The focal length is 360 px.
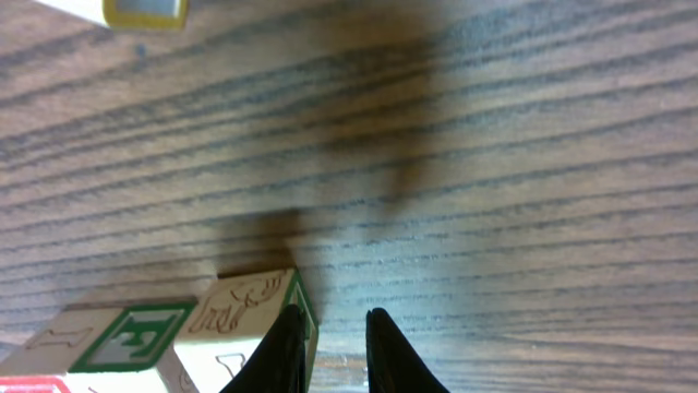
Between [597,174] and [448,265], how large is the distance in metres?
0.05

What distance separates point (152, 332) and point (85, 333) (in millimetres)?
26

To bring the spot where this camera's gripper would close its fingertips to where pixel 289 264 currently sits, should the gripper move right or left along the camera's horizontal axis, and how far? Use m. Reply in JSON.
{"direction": "left", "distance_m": 0.019}

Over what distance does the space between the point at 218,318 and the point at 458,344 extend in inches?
3.28

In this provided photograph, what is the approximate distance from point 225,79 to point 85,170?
58mm

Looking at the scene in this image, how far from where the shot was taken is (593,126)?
0.302 ft

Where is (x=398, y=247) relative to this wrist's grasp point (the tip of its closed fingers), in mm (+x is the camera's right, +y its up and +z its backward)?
(17, 18, -18)

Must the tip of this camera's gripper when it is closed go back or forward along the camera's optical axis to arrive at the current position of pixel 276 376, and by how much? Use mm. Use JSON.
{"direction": "back", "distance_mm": 33}

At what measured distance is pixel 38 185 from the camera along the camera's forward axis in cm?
11.6

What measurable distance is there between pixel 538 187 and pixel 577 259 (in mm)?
29

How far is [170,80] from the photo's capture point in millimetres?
97

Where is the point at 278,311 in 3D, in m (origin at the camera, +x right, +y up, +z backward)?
(-0.020, -0.034, -0.104)

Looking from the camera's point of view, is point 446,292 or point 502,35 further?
point 446,292

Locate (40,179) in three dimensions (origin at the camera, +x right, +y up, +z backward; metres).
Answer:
(-0.100, 0.005, -0.114)

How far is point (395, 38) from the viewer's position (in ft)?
0.29

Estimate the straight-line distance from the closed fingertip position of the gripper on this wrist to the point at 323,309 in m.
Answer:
0.03

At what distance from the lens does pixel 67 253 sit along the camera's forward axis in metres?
0.13

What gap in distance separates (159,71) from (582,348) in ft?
0.53

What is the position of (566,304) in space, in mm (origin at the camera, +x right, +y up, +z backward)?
(73, -36, -115)

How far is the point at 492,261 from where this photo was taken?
0.11 m

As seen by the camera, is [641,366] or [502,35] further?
[641,366]

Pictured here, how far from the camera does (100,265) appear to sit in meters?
0.13

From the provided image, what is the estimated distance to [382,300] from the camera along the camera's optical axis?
12.2cm

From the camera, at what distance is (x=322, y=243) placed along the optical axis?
115 millimetres
